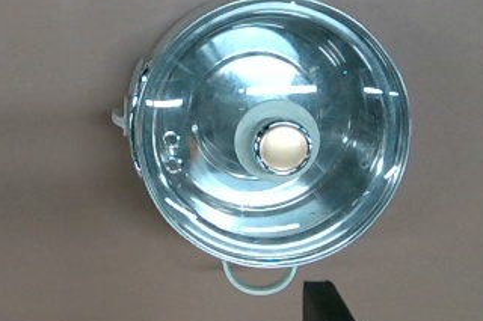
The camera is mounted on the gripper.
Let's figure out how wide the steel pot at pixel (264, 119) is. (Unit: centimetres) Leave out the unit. 24.0
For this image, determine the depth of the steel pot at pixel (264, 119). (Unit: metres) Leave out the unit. 0.470
